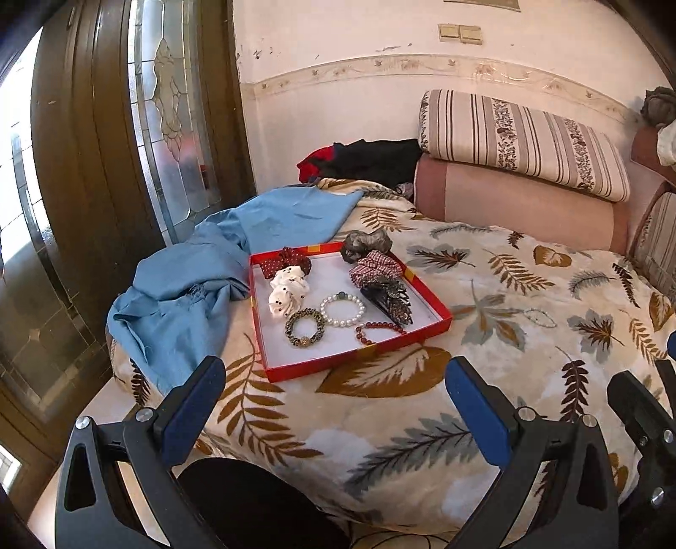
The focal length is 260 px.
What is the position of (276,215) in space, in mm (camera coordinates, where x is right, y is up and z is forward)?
(-177, 199, 736)

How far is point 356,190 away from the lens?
32.48 inches

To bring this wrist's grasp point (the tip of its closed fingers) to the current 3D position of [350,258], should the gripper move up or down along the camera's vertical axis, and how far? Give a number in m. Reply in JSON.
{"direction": "up", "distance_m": 0.080}

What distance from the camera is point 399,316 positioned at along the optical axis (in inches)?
14.23

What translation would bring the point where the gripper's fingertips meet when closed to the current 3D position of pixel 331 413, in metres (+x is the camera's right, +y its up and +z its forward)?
(-0.005, -0.111, 0.132)

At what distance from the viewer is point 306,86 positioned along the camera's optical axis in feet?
3.107

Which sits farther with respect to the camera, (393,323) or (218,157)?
(218,157)

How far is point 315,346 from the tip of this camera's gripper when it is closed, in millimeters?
214

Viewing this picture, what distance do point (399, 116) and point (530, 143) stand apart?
544 mm

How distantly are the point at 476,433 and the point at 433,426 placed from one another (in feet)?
0.650

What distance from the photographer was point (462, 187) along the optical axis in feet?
2.235

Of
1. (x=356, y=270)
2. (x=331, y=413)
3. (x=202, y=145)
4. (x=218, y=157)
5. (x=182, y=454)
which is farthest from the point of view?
(x=218, y=157)

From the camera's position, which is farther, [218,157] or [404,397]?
[218,157]

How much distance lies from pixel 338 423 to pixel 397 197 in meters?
0.714

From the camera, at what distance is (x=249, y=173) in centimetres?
123.0

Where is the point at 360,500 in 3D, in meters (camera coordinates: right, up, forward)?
(0.024, -0.219, 0.192)

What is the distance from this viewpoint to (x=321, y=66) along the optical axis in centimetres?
86.5

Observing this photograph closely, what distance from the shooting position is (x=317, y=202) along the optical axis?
777mm

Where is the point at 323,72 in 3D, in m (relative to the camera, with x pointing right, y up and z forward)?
(-0.059, 0.938, 0.879)

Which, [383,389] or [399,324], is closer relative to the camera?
[383,389]

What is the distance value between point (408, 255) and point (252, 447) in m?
0.461

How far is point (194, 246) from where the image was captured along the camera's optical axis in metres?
0.540

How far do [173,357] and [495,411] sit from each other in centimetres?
38.7

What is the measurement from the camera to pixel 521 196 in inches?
23.62

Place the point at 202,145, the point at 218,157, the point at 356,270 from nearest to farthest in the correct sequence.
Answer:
the point at 356,270 < the point at 202,145 < the point at 218,157

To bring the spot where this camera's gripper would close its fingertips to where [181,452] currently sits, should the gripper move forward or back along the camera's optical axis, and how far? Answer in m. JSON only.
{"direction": "back", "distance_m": 0.070}

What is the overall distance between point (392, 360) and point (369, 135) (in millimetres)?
984
